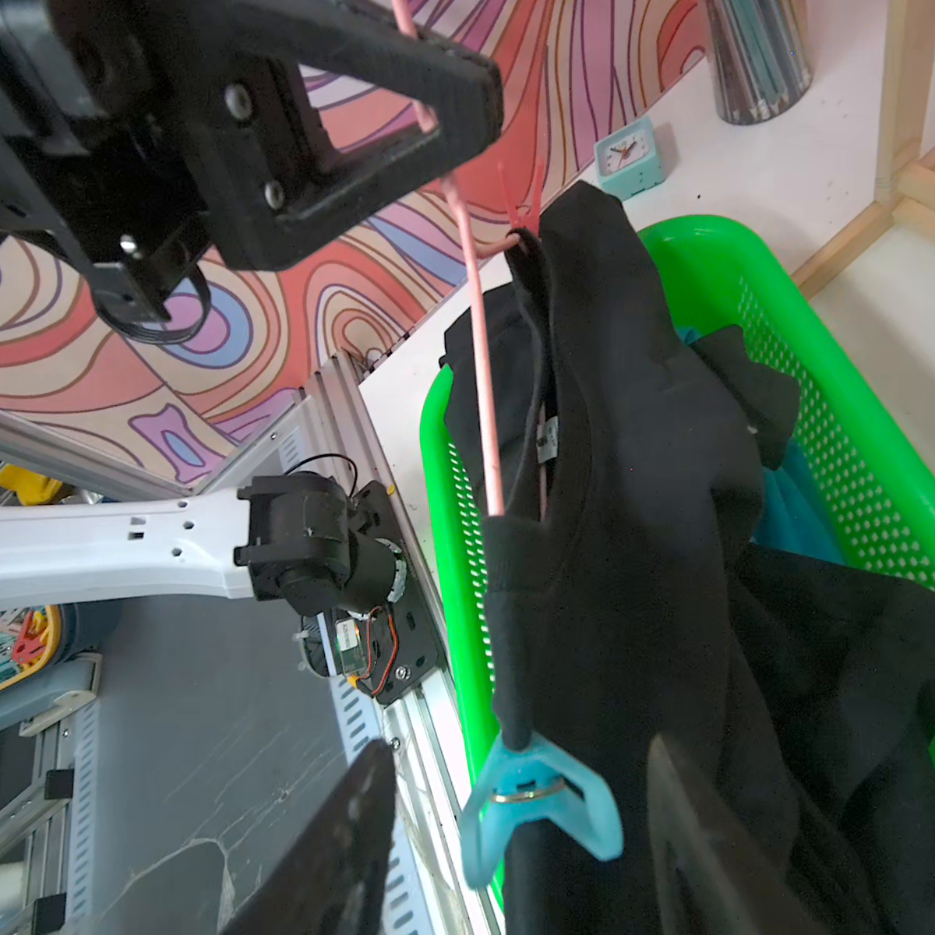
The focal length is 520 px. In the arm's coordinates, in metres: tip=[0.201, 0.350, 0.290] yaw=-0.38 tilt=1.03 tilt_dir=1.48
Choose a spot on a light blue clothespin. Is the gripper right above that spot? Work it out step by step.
Light blue clothespin: pixel (526, 781)
Where the gripper would land: (611, 770)
Offset right in the image ≈ -0.018 m
Offset up in the image ≈ -0.002 m
Image right, in the arm's axes = (cos(yaw), sin(yaw)) = (cos(-0.38), sin(-0.38)) = (0.929, -0.371)
Image up, in the arm's axes = (-sin(yaw), cos(yaw)) = (0.371, 0.929)
Move = offset right × image right + offset up × image up = -0.018 × (0.929, -0.371) + (-0.002) × (0.371, 0.929) = (-0.017, 0.005) m
New position = tip + move = (0.201, 0.350) + (-0.017, 0.005) = (0.184, 0.355) m
Distance to move = √((-0.017)² + 0.005²) = 0.018 m
Lined up (within 0.02 m)? 0.018 < 0.02, so yes
